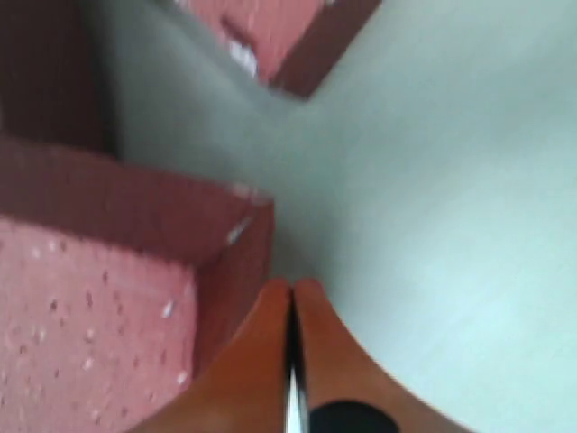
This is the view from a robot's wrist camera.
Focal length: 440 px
From the camera's viewpoint, is the spot at pixel (261, 309) closer in than the spot at pixel (102, 55)? True or false?
True
How much is the distance from the spot at pixel (261, 309) to the spot at pixel (309, 214), in inches?
Approx. 4.3 inches
Straight-line distance, the spot at pixel (129, 21) to the spot at pixel (127, 39), in inches?
Approx. 0.3 inches
Is the spot at pixel (309, 214) farther from the camera than the spot at pixel (223, 401)? True or false?
True
